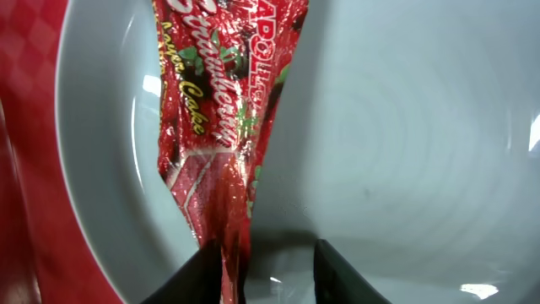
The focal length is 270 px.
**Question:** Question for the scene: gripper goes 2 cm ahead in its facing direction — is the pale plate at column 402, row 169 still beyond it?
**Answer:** no

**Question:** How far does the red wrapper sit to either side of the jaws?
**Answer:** 1.2 cm left

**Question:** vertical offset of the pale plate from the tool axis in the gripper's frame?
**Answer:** 2.9 cm up

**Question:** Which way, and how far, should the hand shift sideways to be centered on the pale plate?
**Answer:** 4.4 cm right

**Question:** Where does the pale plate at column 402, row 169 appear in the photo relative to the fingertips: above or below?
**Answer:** above

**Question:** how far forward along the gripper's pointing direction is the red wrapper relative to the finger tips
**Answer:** 1.6 cm

